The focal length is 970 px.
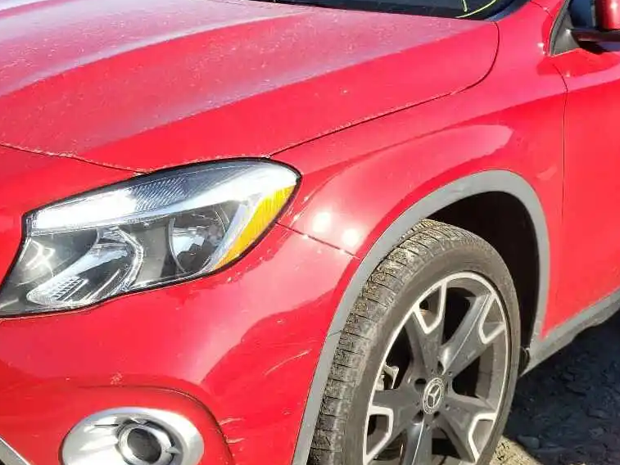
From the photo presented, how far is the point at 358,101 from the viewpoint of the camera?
2145 mm

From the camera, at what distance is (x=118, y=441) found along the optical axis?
194cm

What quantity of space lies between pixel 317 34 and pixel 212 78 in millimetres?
420

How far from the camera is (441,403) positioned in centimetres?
245

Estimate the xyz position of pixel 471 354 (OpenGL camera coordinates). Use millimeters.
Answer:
(407, -306, -2488)

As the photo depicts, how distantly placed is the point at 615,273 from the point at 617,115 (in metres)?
0.52

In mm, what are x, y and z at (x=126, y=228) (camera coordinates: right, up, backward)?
(-353, 8, -1860)

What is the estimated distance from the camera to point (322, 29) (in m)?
2.55

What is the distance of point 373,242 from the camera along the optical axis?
2054 mm

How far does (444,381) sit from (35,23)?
151 centimetres

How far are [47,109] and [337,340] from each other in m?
0.80

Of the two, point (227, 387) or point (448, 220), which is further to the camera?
point (448, 220)

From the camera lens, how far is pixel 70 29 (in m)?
2.64

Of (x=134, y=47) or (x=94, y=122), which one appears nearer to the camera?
(x=94, y=122)

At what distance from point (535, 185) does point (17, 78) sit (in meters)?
1.32

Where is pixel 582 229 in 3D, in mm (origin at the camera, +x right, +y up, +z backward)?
(774, 11, -2770)

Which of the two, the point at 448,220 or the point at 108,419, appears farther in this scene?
the point at 448,220

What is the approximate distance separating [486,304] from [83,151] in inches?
43.5

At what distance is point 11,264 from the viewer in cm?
184

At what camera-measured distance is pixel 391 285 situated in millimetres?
2126

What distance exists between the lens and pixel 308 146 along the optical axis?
6.54 ft
